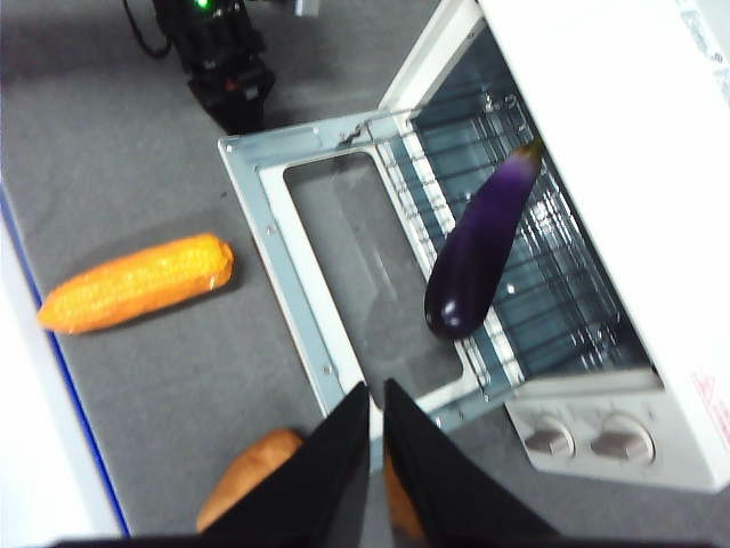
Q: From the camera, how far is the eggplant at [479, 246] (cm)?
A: The eggplant at [479, 246] sits about 38.1cm away.
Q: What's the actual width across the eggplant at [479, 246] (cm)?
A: Maybe 4.6cm.
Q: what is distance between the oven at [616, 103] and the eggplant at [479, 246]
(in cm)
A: Close to 12.9cm.
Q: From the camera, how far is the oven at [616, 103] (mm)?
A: It's about 341mm away.
